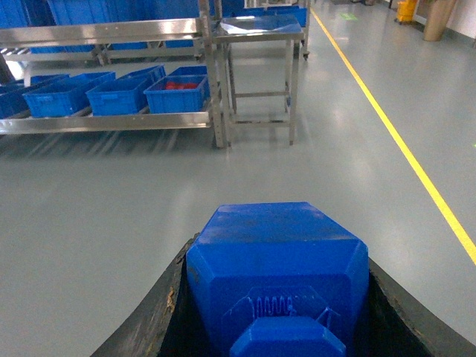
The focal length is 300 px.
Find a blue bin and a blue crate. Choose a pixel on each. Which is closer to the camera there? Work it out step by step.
Blue bin: pixel (271, 260), depth ~ 6.8 cm
Blue crate: pixel (164, 100), depth ~ 188.5 cm
Comparison: 6.8 < 188.5
Closer: blue bin
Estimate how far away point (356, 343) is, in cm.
7.2
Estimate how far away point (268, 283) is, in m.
0.065
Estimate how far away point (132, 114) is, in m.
1.964
